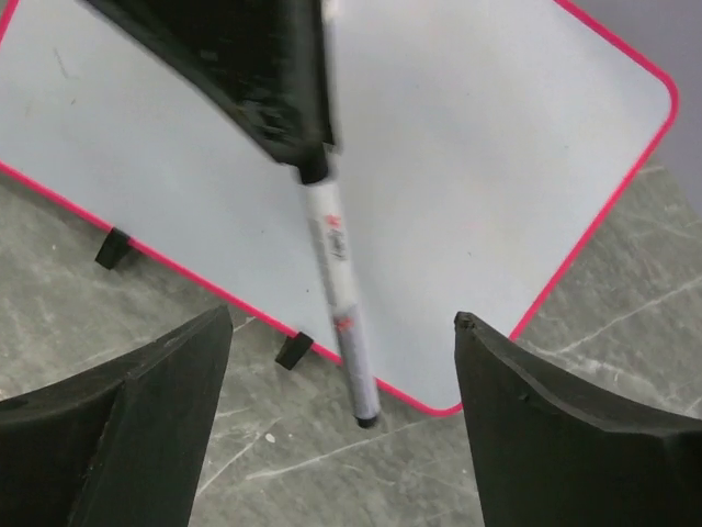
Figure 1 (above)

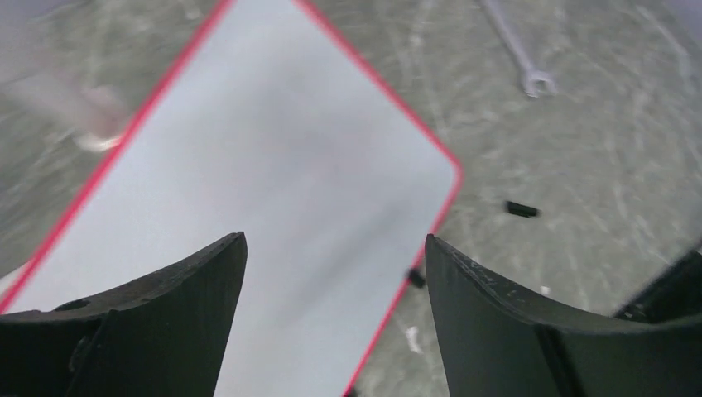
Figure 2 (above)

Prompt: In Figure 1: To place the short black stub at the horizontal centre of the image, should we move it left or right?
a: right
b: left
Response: a

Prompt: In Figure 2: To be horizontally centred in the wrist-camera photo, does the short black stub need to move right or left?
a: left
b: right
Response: a

